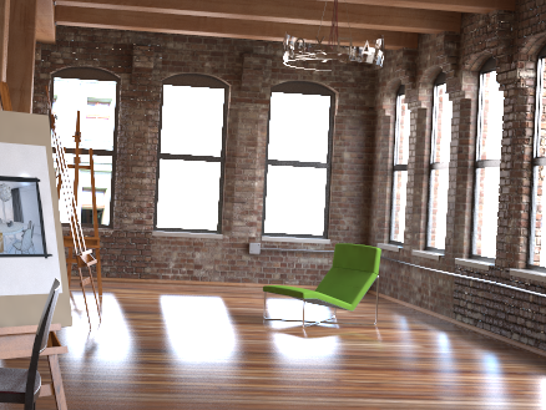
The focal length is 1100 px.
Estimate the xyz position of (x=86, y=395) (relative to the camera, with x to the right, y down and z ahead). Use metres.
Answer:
(-1.12, 1.14, 6.59)

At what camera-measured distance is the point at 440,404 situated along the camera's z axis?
7.01m

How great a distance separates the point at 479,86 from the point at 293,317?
10.4ft

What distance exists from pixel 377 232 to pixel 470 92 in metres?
3.48

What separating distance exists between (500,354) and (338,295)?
2.09 metres

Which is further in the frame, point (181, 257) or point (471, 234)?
point (181, 257)

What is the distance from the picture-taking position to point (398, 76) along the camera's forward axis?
1413 cm

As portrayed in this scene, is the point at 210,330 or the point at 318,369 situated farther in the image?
the point at 210,330

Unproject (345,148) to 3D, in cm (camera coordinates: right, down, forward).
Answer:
(100, -77, 1523)

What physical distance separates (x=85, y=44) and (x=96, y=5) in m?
3.19

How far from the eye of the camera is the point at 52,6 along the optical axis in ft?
37.4

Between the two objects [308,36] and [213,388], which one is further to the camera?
[308,36]

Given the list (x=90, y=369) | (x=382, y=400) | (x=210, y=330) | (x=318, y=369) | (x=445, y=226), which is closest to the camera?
(x=382, y=400)

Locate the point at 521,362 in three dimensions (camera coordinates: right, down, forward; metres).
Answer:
(2.03, 1.28, 9.14)

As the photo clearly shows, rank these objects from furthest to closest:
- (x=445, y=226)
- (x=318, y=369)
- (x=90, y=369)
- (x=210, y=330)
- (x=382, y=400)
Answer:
(x=445, y=226), (x=210, y=330), (x=318, y=369), (x=90, y=369), (x=382, y=400)

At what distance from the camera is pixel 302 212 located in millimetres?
15291

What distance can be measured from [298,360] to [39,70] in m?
7.28

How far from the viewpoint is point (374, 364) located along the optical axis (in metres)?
8.53

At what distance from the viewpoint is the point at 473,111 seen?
11.9 m

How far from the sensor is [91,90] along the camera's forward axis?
14.7 metres

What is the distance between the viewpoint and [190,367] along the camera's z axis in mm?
7890

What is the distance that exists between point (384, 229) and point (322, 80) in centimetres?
221

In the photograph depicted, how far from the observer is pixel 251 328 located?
10348 mm
